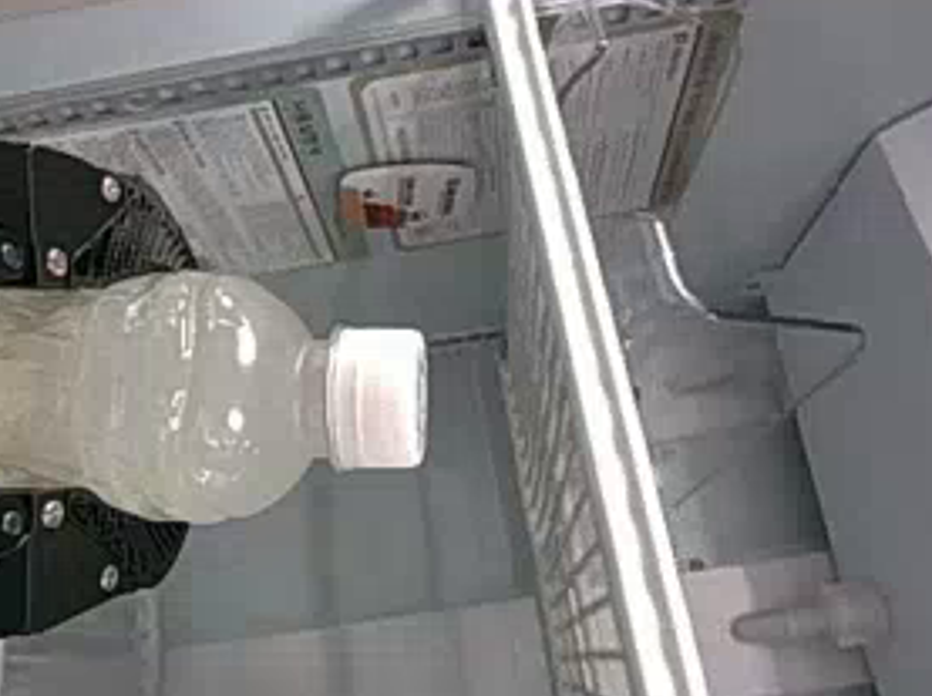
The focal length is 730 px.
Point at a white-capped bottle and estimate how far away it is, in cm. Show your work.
Position in the image: (149, 391)
Edge pixels: (121, 510), (128, 281)
Size in pixels = sqrt((128 - 121)^2 + (510 - 281)^2) = 229 px
Actual size: about 4.7 cm
Depth = focal length * actual size / size in pixels = 730 * 4.7 / 229 = 15.0 cm
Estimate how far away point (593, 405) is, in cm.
18.9
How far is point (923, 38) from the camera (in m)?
0.32
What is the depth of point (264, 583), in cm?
53.2
